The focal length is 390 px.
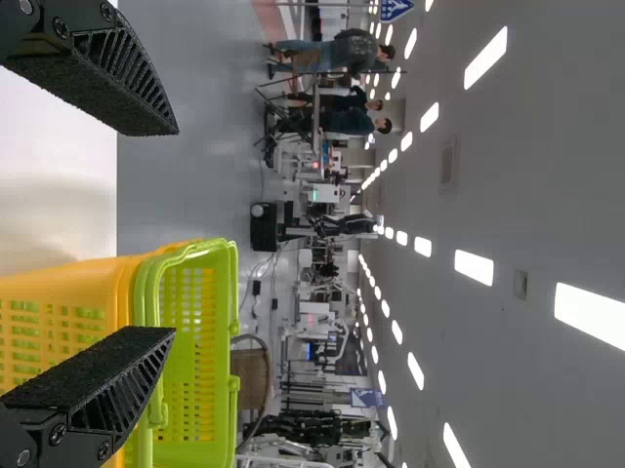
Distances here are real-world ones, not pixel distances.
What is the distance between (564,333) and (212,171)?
303.5 cm

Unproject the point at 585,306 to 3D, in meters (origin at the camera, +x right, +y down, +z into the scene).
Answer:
(1.801, 0.504, 2.498)

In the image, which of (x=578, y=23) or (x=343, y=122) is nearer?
(x=578, y=23)

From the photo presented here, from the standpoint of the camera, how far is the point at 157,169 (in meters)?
2.354

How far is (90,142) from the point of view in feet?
1.868

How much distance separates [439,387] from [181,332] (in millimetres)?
5777

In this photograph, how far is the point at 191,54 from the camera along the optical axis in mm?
2842

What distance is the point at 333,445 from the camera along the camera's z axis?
401.7 centimetres

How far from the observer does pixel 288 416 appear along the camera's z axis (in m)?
4.518

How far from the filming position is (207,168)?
3.176 m

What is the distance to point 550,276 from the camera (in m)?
2.983

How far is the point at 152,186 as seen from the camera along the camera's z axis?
2.281 m

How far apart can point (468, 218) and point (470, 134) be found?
105.7 cm

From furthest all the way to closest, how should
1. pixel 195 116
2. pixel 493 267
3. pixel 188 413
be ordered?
pixel 493 267 > pixel 195 116 > pixel 188 413

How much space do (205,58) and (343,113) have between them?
3036mm

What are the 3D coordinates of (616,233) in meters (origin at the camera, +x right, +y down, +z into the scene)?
(1.862, 0.020, 2.317)

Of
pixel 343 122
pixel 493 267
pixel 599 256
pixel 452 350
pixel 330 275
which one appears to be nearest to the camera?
pixel 599 256

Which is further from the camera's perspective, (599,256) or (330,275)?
(330,275)

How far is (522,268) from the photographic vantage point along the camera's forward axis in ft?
11.171

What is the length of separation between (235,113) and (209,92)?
2.362 feet

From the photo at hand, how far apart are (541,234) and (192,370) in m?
3.301

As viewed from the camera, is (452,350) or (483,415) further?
(452,350)

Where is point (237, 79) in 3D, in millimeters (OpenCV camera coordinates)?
(-768, -1573, 3977)
